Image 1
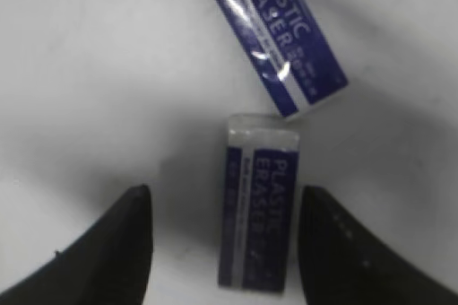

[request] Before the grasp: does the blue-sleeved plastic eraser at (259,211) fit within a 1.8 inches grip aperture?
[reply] yes
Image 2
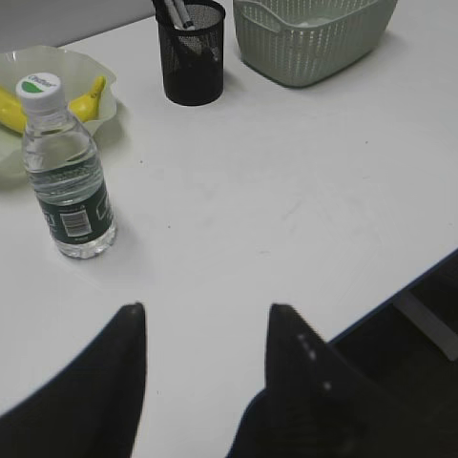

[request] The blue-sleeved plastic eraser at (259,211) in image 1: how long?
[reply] 2.0 inches
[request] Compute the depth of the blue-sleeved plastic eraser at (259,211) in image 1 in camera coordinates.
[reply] 4.9 inches
